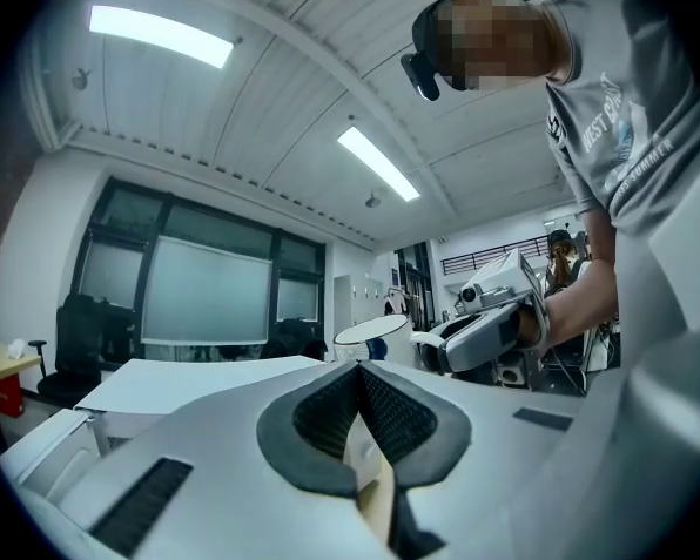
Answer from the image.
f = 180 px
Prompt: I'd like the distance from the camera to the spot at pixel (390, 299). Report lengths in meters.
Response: 3.840

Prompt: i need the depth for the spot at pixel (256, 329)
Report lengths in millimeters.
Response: 2395

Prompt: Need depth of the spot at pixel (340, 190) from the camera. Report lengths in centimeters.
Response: 241.3

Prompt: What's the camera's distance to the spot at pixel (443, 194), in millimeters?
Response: 2160

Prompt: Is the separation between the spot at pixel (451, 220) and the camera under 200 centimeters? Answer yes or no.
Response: No

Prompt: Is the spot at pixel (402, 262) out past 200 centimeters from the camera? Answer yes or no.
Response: Yes

